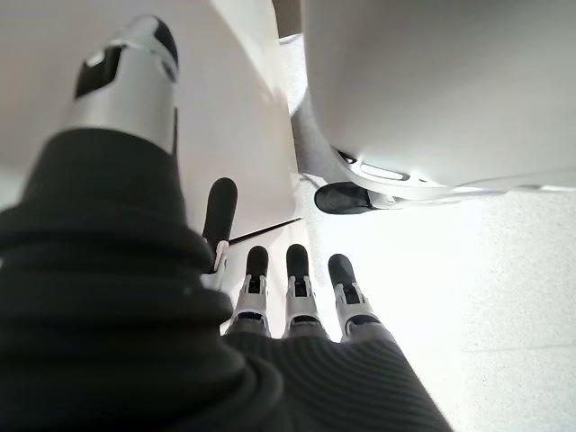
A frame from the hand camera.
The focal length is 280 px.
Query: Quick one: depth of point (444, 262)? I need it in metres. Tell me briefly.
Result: About 0.528 metres from the camera.
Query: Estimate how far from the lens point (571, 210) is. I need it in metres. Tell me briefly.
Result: Approximately 0.493 metres.
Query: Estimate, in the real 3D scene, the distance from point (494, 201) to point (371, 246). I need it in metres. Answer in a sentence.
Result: My estimate is 0.223 metres.
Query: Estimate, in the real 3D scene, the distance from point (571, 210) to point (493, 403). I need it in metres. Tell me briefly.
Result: Approximately 0.369 metres.
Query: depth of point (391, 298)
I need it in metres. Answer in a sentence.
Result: It's 0.545 metres away.
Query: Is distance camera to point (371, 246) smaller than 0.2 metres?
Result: No.
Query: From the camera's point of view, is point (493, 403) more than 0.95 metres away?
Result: No.
